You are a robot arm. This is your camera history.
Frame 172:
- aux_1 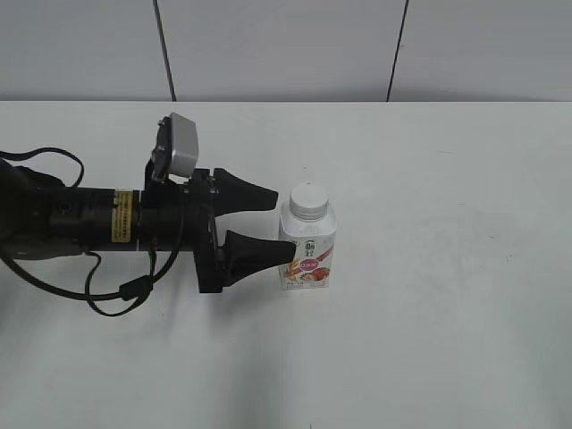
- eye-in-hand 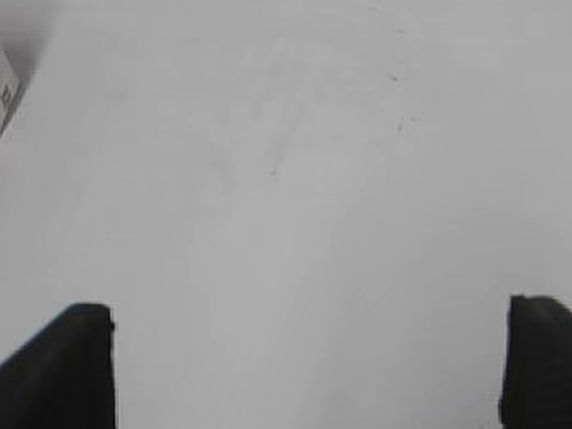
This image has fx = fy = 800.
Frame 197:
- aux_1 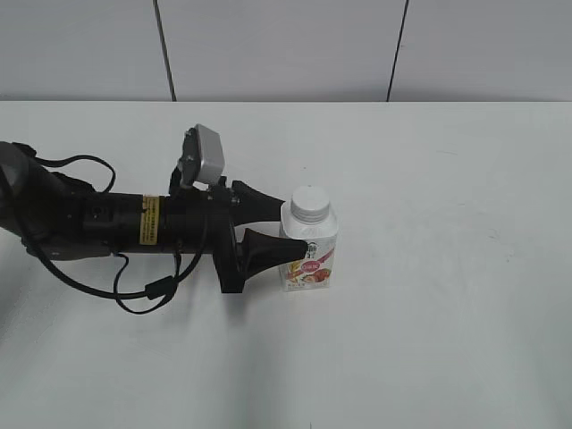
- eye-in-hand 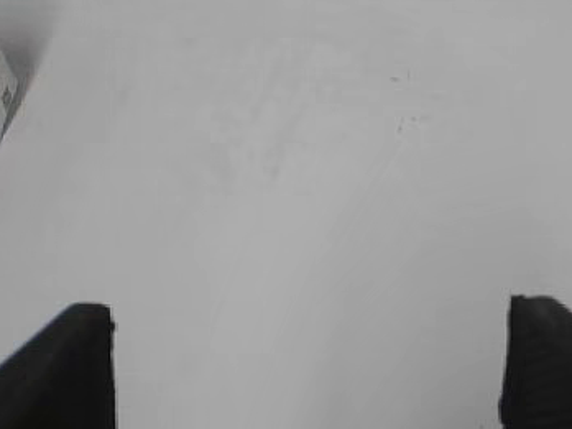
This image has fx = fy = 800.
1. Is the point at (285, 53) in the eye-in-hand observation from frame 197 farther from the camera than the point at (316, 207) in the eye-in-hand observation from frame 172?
Yes
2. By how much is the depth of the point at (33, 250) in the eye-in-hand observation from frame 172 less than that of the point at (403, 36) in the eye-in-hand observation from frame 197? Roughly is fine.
7 cm
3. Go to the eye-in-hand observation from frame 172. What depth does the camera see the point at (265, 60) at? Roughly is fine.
48 cm
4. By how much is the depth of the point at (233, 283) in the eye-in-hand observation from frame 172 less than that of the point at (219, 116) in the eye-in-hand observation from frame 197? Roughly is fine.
6 cm
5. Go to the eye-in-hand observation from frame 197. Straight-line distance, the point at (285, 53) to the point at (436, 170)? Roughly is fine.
12 cm
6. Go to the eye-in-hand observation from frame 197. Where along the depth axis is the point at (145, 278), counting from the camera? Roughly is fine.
40 cm
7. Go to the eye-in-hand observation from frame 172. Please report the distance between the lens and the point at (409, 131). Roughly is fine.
44 cm
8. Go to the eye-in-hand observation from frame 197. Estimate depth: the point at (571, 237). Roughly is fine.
39 cm
